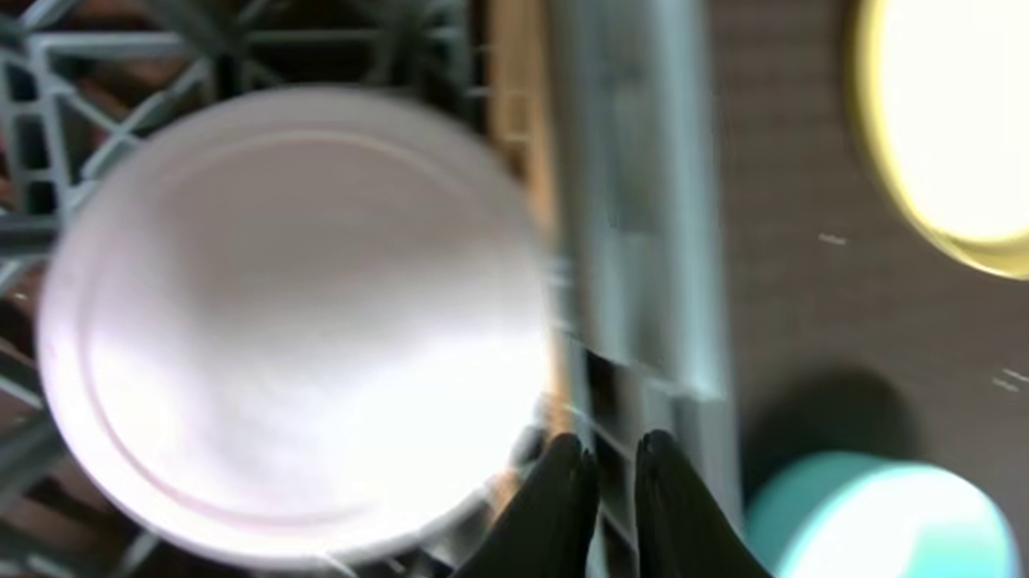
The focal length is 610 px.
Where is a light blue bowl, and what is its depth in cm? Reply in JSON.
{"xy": [928, 522], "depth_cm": 27.2}
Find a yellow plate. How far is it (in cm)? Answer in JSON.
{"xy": [1016, 68], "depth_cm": 29.6}
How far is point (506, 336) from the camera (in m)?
0.134
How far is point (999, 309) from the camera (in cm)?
30.6
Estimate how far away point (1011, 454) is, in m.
0.316
